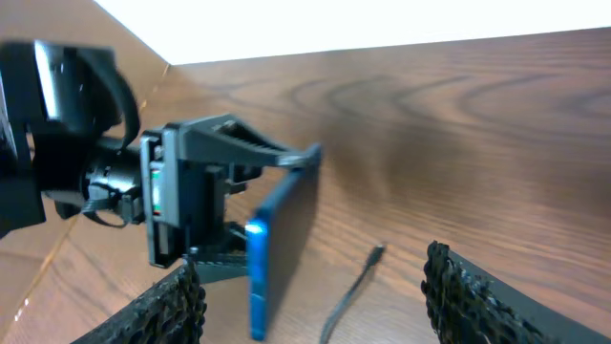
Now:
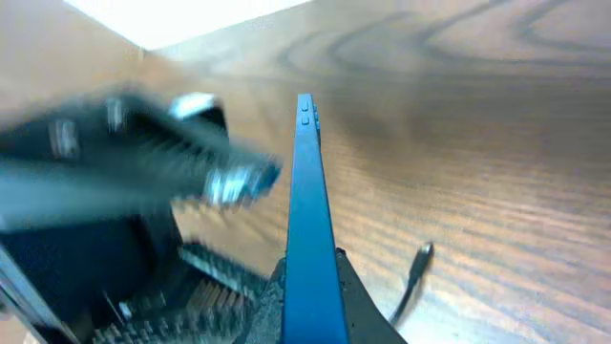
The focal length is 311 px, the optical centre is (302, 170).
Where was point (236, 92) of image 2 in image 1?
[249, 115]
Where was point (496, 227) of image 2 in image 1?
[429, 235]
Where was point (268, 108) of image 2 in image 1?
[275, 132]
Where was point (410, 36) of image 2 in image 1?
[389, 95]
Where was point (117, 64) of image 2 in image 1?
[143, 76]
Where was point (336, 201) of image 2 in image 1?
[320, 208]
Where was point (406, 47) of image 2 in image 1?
[385, 102]
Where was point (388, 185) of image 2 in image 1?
[359, 200]
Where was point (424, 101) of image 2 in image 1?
[392, 143]
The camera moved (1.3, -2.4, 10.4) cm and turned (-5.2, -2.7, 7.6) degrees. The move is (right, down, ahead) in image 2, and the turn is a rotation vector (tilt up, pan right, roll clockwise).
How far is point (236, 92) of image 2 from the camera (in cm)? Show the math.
Same point in image 1: (249, 115)
Lens distortion: small
Corrected for the turn = (249, 115) rotated by (5.2, 2.7, -7.6) degrees = (254, 93)
Disparity in x = 254 − 236 = 18 px
Pixels from centre = 254 − 302 = -48 px
Depth = (focal length × move right − pixels from centre × move ahead) ÷ disparity = (311 × 1.3 − (-48) × 10.4) ÷ 18 = (404.3 − (-499.2)) ÷ 18 = 903.5 ÷ 18 = 50.2 cm
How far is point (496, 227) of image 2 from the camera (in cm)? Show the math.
Same point in image 1: (429, 235)
Lens distortion: small
Corrected for the turn = (429, 235) rotated by (5.2, 2.7, -7.6) degrees = (450, 189)
Disparity in x = 450 − 496 = -46 px
Pixels from centre = 450 − 302 = 148 px
Depth = (focal length × move right − pixels from centre × move ahead) ÷ disparity = (311 × 1.3 − 148 × 10.4) ÷ (-46) = (404.3 − 1539.2) ÷ (-46) = -1134.9 ÷ (-46) = 24.7 cm
